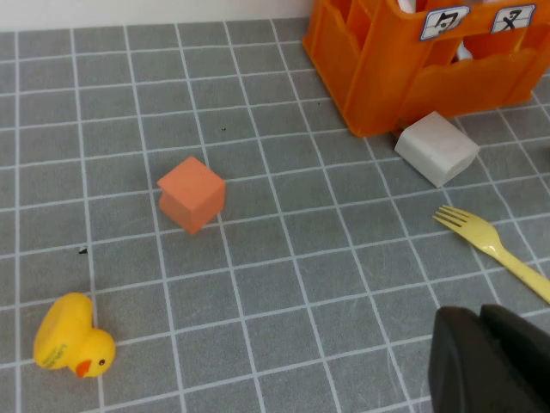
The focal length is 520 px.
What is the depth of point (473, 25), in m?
0.396
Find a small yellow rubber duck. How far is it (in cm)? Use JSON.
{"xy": [74, 336], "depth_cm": 31.3}
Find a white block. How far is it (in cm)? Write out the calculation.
Position in the image: (437, 148)
Opposite edges: (410, 126), (462, 171)
Size in pixels = sqrt((462 - 410)^2 + (171 - 126)^2) = 69 px
Physical size ≈ 6.2 cm
Depth = focal length * physical size / size in pixels = 520 * 6.2 / 69 = 46.7 cm
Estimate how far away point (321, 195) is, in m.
0.440
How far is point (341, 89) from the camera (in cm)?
47.8
